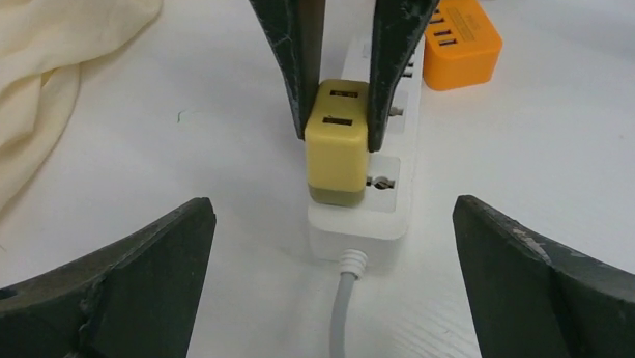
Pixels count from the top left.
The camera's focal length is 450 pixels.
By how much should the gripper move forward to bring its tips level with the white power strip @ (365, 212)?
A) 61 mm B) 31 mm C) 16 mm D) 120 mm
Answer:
B
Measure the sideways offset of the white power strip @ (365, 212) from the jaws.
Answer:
right 14 mm
